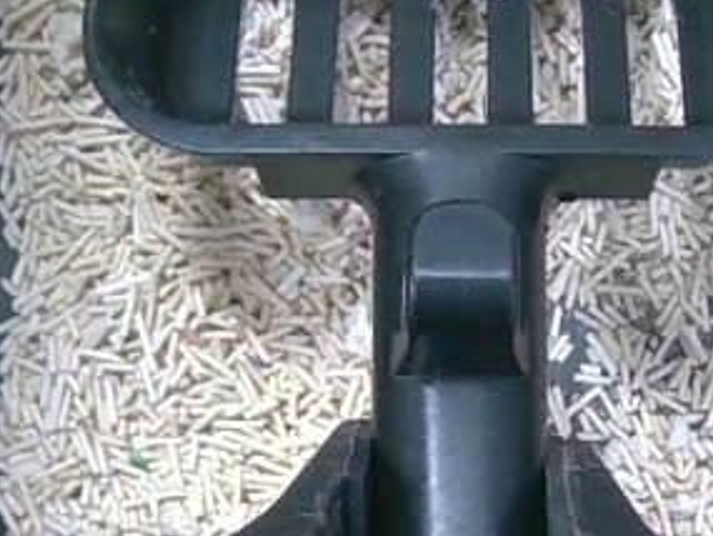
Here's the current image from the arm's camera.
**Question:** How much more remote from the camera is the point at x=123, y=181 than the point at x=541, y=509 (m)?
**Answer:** 0.076 m

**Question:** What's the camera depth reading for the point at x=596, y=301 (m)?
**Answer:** 0.181 m

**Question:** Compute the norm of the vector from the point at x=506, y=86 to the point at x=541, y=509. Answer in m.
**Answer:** 0.070 m

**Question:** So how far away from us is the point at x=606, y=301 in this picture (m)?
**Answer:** 0.181 m

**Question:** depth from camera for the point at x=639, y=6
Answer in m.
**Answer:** 0.178 m

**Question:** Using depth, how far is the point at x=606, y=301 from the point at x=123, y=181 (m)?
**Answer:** 0.087 m

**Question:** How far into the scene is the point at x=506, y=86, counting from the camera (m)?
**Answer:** 0.166 m

